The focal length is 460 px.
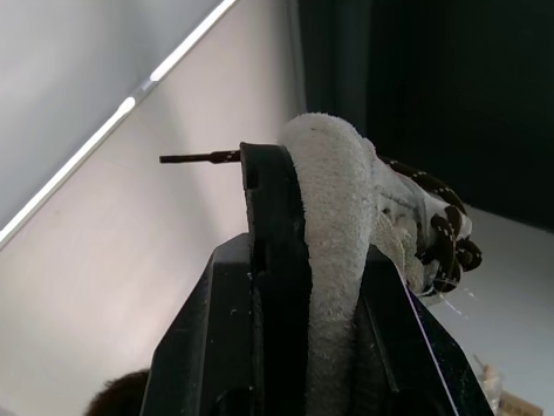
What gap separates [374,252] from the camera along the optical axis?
0.082 m

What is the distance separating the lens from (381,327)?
0.213ft

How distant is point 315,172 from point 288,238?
0.56 inches

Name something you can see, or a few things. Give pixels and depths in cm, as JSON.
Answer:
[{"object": "white shoe", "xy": [336, 198], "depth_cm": 7.7}]

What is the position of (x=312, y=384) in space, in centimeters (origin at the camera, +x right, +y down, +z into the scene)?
(0.5, 2.7, 7.0)

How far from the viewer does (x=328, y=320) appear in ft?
0.226

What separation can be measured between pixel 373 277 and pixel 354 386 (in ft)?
0.055

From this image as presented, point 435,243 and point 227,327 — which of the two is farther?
point 435,243

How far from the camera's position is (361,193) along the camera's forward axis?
7.8 cm

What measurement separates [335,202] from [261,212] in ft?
0.041

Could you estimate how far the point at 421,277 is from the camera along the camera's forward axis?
0.118 metres

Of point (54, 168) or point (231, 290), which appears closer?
point (231, 290)

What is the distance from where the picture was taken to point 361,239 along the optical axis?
2.95 inches

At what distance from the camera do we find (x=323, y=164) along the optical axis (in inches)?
3.30

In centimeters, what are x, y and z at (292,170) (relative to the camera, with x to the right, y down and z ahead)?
(0.3, -0.7, 8.5)

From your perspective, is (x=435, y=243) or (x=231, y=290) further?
(x=435, y=243)

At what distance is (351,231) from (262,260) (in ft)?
0.049

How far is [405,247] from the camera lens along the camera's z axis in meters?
0.109
